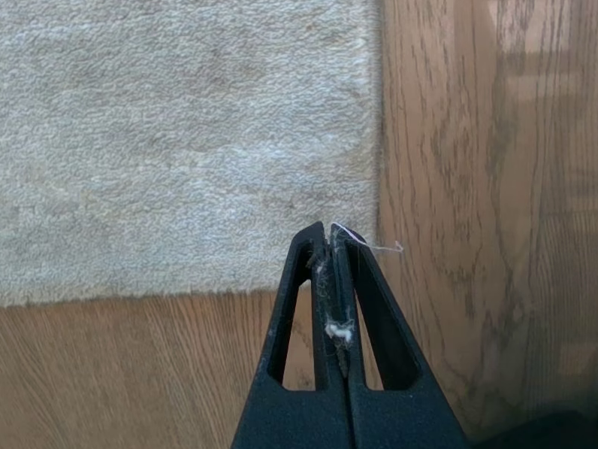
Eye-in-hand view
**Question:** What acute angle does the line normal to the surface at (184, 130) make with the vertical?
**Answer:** 2 deg

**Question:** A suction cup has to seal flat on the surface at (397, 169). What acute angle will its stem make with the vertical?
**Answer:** 0 deg

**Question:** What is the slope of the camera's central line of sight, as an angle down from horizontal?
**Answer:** 71 deg

